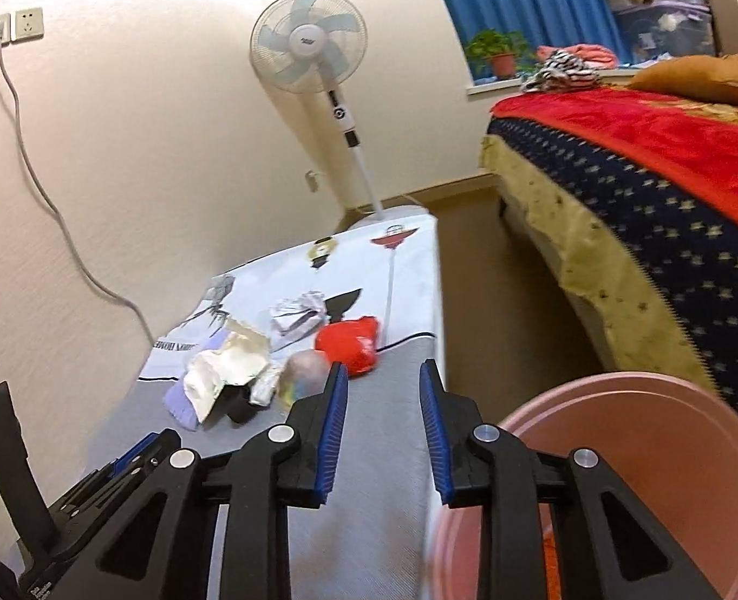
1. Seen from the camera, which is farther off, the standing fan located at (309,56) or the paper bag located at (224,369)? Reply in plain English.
Given the standing fan located at (309,56) and the paper bag located at (224,369), the farther one from the lens is the standing fan.
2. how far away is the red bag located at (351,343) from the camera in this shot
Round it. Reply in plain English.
In camera coordinates, the red bag located at (351,343) has a depth of 32 cm.
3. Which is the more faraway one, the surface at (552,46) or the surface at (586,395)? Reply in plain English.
Comparing how far the surface at (552,46) and the surface at (586,395) are from the camera, the farther is the surface at (552,46).
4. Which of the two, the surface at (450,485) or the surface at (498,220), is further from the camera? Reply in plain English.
Between the surface at (450,485) and the surface at (498,220), the more distant from the lens is the surface at (498,220).
